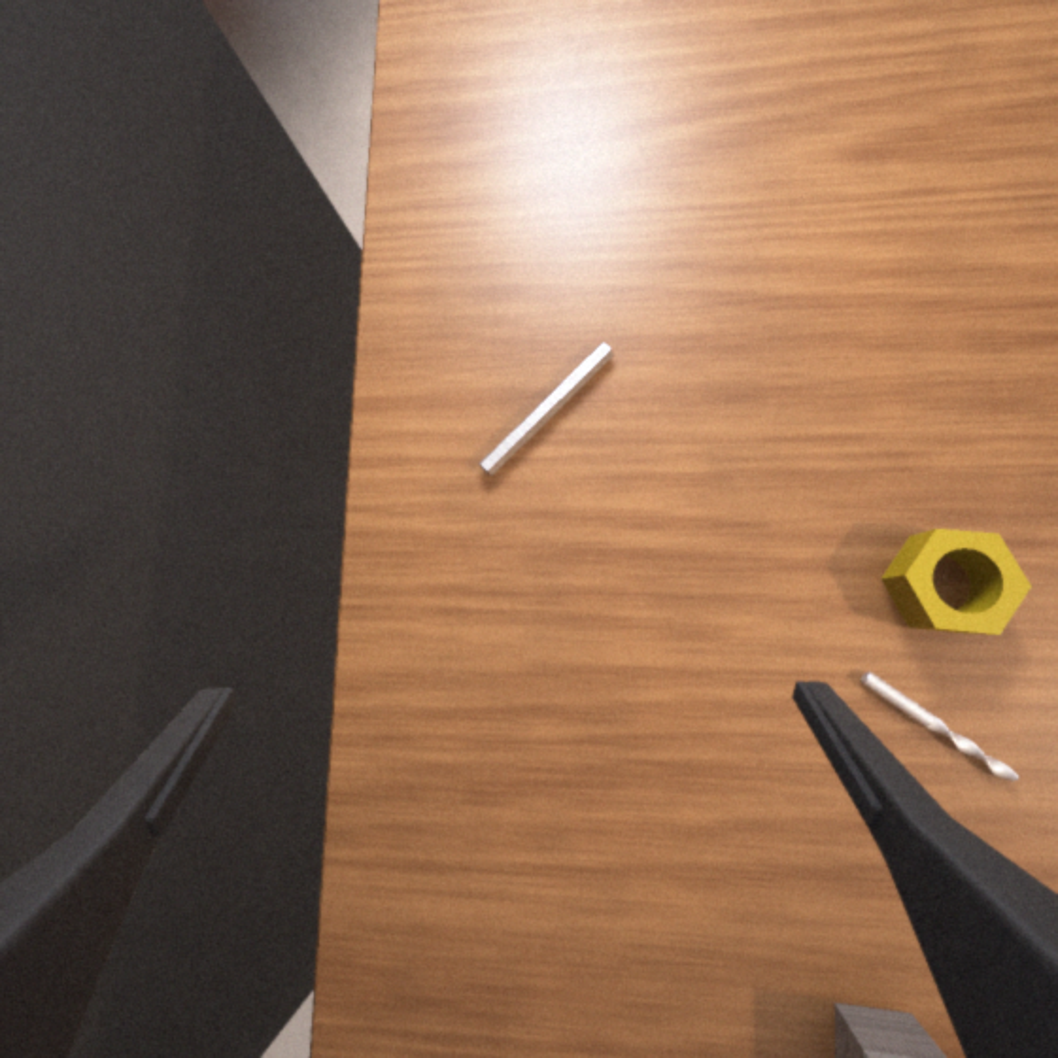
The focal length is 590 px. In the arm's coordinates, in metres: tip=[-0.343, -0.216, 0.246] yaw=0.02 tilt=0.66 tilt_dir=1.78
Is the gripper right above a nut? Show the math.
Nut: at (985, 582)
Spot straight below the gripper: (564, 652)
Error right in the image: about 0.169 m
Error up in the image: about 0.027 m
Image right, in the arm's axes = (cos(yaw), sin(yaw)) = (cos(0.02), sin(0.02)) = (1.000, 0.020)
Image up, in the arm's axes = (-sin(yaw), cos(yaw)) = (-0.020, 1.000)
Move = error right * image right + error up * image up = 0.169 * (1.000, 0.020) + 0.027 * (-0.020, 1.000) = (0.168, 0.030) m
Target = tip + move = (-0.343, -0.216) + (0.168, 0.030) = (-0.175, -0.186) m
Distance to move = sqrt(0.168^2 + 0.030^2) = 0.171 m
Lined up (within 0.02 m)? 0.171 >= 0.02, so no
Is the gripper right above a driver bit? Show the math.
Driver bit: at (546, 409)
Spot straight below the gripper: (564, 652)
Error right in the image: about -0.006 m
Error up in the image: about 0.109 m
Image right, in the arm's axes = (cos(yaw), sin(yaw)) = (cos(0.02), sin(0.02)) = (1.000, 0.020)
Image up, in the arm's axes = (-sin(yaw), cos(yaw)) = (-0.020, 1.000)
Move = error right * image right + error up * image up = -0.006 * (1.000, 0.020) + 0.109 * (-0.020, 1.000) = (-0.008, 0.109) m
Target = tip + move = (-0.343, -0.216) + (-0.008, 0.109) = (-0.351, -0.107) m
Distance to move = sqrt((-0.008)^2 + 0.109^2) = 0.109 m
Lined up (within 0.02 m)? 0.109 >= 0.02, so no
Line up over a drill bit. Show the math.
Drill bit: at (936, 724)
Spot straight below the gripper: (564, 652)
Error right in the image: about 0.146 m
Error up in the image: about -0.028 m
Image right, in the arm's axes = (cos(yaw), sin(yaw)) = (cos(0.02), sin(0.02)) = (1.000, 0.020)
Image up, in the arm's axes = (-sin(yaw), cos(yaw)) = (-0.020, 1.000)
Move = error right * image right + error up * image up = 0.146 * (1.000, 0.020) + (-0.028) * (-0.020, 1.000) = (0.147, -0.025) m
Target = tip + move = (-0.343, -0.216) + (0.147, -0.025) = (-0.196, -0.241) m
Distance to move = sqrt(0.147^2 + (-0.025)^2) = 0.149 m
Lined up already (within 0.02 m)? 0.149 >= 0.02, so no
